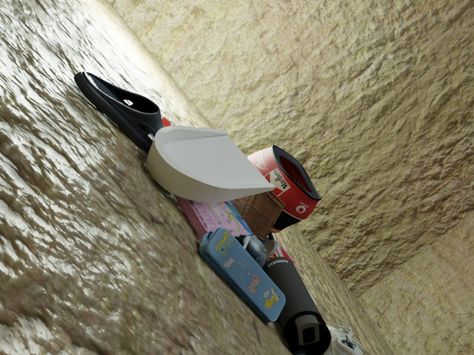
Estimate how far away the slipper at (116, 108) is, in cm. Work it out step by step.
Edges: (76, 74), (152, 142)
Real size across the line of sight ≈ 20.9 cm
Size in the image = √((152 − 76)² + (142 − 74)²) = 102 px
Focal length ≈ 460 px
Distance = focal length × real size / size in the image = 460 × 20.9 / 102 = 94.3 cm
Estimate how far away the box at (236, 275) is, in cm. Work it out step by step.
Edges: (204, 234), (280, 313)
Real size across the line of sight ≈ 19.7 cm
Size in the image = √((280 − 204)² + (313 − 234)²) = 110 px
Distance = focal length × real size / size in the image = 460 × 19.7 / 110 = 82.4 cm
